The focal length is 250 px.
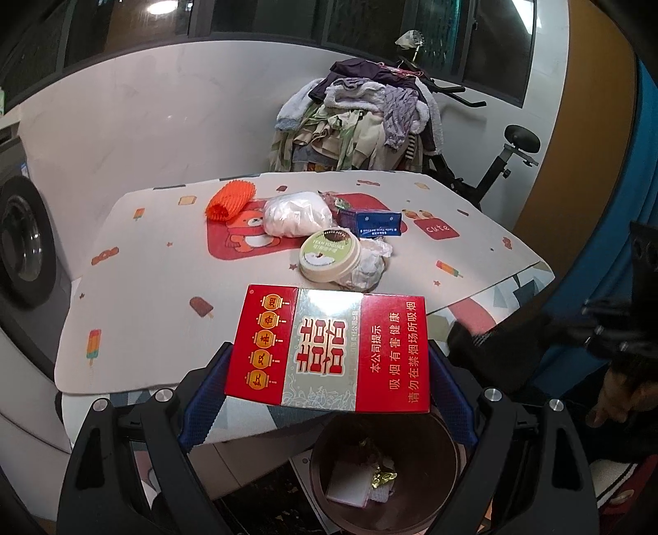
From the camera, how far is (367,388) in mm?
93

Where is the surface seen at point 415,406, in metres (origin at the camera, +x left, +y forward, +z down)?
(-0.035, 0.086, 0.053)

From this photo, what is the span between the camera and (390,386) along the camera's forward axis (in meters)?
0.093

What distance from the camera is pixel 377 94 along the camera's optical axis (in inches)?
33.41

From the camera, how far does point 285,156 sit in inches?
44.69

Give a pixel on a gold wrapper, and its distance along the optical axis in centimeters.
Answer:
(382, 479), 41.4 centimeters

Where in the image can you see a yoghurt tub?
[330,254]

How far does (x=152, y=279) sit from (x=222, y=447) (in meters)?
0.512

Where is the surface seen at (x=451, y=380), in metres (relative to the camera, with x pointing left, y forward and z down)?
(-0.046, 0.080, 0.040)

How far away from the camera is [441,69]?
128.0cm

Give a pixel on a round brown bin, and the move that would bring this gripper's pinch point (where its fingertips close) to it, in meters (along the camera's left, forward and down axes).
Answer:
(447, 461), offset (-0.218, 0.195, 0.305)

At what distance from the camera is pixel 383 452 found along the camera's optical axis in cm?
47.1

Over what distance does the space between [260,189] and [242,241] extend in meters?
0.213

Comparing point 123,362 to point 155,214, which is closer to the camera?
point 123,362

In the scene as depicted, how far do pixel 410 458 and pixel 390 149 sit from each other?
1.035 metres

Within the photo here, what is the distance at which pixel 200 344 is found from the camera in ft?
0.812

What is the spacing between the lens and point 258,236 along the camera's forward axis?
1.336 ft

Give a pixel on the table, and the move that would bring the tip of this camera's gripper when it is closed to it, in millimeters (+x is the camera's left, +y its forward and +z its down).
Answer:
[144,289], offset (253, 156, -13)

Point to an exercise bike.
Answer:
[506,159]

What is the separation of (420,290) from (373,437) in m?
0.369

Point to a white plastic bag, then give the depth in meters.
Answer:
[295,214], 0.377 meters

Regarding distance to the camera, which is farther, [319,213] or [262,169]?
[262,169]
